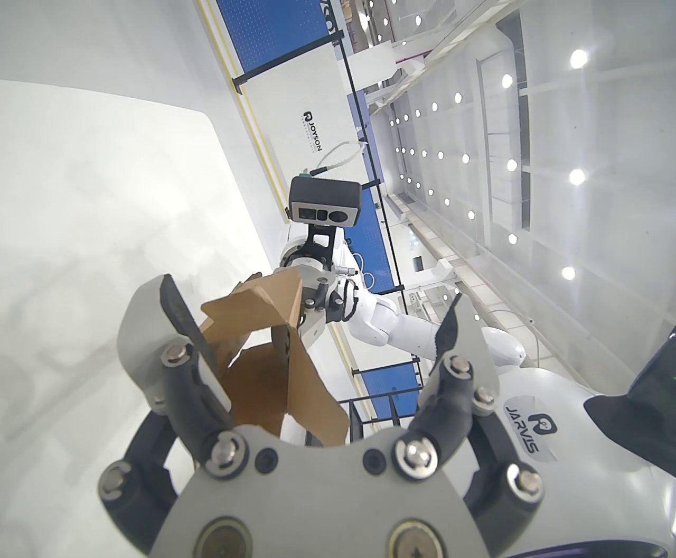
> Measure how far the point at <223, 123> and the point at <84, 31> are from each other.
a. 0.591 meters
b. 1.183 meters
b
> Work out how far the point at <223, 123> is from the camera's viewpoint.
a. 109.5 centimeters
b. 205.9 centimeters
b
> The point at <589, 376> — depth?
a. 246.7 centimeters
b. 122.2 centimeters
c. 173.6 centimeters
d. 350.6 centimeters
d
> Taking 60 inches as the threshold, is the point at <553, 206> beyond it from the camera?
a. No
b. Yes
b
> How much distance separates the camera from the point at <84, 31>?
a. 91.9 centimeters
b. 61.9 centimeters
a
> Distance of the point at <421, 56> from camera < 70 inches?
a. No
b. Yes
a
